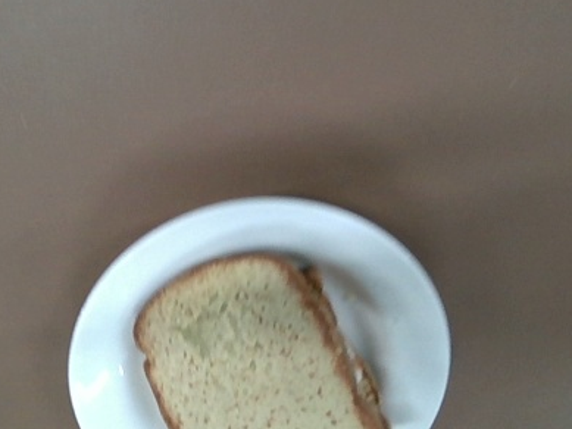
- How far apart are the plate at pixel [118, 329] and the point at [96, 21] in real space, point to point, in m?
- 0.169 metres
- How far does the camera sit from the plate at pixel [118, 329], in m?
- 0.319 metres
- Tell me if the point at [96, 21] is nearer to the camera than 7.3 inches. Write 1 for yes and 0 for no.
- 0
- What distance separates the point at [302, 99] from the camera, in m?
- 0.321 metres
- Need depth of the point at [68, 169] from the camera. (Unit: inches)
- 12.4 inches
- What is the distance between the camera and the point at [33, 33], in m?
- 0.292 metres
